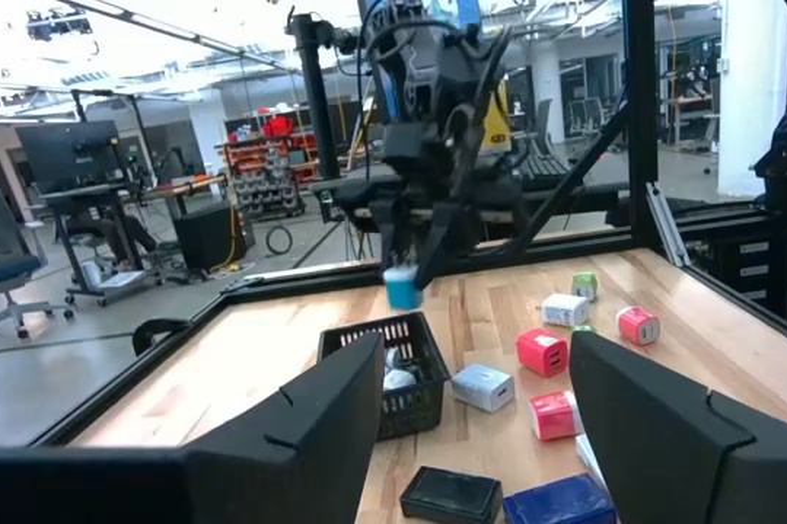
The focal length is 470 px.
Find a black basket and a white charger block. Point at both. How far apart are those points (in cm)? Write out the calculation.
Black basket: at (411, 405), depth ≈ 39.2 cm
White charger block: at (483, 386), depth ≈ 41.8 cm
Offset across the image ≈ 6.3 cm
Depth offset = 41.8 − 39.2 = 2.6 cm
Distance = √(offset across the image² + depth offset²) = √(6.3² + 2.6²) = 6.8 cm
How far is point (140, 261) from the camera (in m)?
3.696
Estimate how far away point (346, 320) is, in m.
0.660
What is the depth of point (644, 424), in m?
0.075
